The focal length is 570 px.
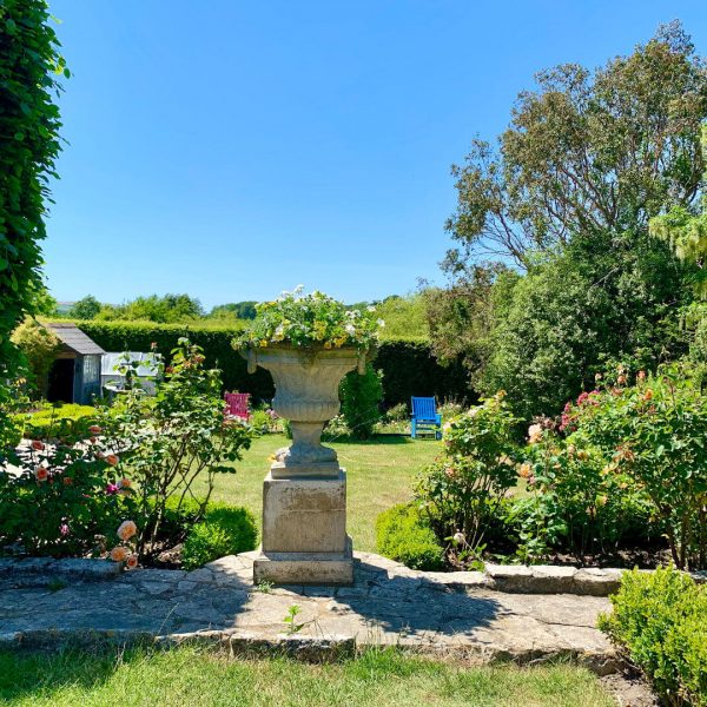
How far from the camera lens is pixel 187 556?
12.7 feet

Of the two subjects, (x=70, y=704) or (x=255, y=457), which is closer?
(x=70, y=704)

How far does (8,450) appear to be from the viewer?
13.3ft

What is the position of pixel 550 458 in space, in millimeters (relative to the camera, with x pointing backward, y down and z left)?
(-4199, 780, -1460)

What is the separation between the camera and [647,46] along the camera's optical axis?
11.2 metres

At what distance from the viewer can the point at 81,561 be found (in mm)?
3688

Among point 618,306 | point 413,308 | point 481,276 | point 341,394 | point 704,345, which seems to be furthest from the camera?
point 413,308

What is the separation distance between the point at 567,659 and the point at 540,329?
853 centimetres

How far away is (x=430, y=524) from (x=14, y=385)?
349 cm

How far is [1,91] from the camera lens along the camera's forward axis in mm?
3684

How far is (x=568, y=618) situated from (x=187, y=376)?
311 centimetres

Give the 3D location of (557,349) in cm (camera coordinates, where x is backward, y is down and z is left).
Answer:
(-1042, -8, -375)

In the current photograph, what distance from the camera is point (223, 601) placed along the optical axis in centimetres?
329

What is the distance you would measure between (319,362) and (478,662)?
188 centimetres

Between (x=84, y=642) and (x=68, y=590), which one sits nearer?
(x=84, y=642)

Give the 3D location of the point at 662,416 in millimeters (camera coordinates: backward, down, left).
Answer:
(-3666, 407, -1998)

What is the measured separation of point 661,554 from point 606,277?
7572mm

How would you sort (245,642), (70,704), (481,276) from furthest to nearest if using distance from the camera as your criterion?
(481,276) → (245,642) → (70,704)

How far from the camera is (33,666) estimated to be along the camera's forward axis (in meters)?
2.56

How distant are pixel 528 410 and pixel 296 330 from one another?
8.34m

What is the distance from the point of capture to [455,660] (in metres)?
2.78

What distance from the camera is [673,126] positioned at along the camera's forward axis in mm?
11234

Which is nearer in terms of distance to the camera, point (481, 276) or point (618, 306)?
point (618, 306)
